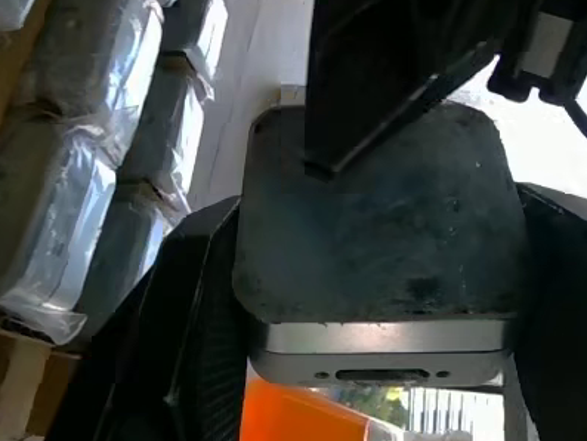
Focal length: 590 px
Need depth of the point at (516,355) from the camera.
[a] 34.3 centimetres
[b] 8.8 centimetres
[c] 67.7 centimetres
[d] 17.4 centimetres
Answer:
[b] 8.8 centimetres
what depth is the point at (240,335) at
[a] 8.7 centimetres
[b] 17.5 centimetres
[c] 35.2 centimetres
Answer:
[a] 8.7 centimetres
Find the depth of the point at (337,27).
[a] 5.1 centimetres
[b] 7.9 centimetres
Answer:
[b] 7.9 centimetres
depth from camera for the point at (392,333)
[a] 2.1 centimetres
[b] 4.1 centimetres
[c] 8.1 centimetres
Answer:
[c] 8.1 centimetres
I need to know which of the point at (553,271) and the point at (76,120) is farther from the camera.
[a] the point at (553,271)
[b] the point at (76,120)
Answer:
[b] the point at (76,120)
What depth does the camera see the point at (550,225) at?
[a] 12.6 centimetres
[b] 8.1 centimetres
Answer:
[b] 8.1 centimetres
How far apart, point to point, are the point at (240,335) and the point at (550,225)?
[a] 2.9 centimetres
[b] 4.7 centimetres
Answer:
[b] 4.7 centimetres
